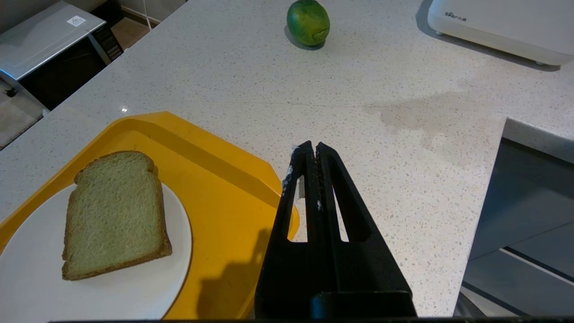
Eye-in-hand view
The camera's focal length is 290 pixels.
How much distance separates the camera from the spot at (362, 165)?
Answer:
15.2 in
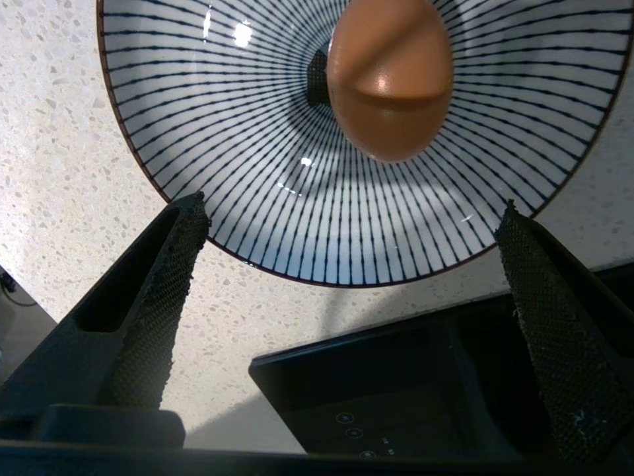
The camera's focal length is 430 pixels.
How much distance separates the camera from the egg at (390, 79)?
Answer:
5.3 in
